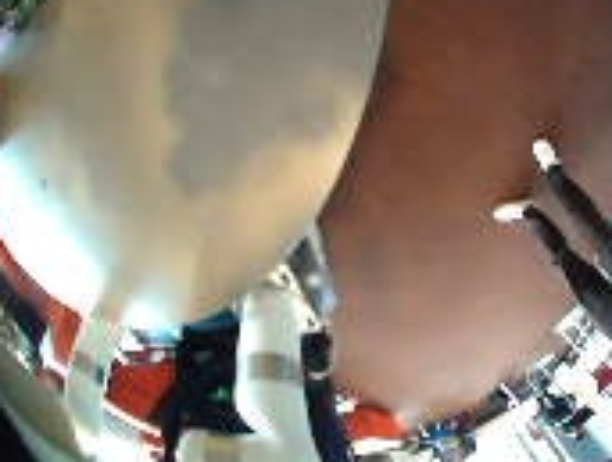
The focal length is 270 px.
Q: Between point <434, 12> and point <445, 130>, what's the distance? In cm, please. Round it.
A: about 51 cm
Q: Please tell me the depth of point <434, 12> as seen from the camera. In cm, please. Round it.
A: about 69 cm
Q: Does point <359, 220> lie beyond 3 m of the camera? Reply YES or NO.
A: NO
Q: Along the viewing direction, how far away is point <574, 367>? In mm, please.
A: about 2740 mm
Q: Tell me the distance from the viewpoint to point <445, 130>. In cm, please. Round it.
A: about 98 cm
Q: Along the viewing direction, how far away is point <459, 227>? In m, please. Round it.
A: about 1.31 m
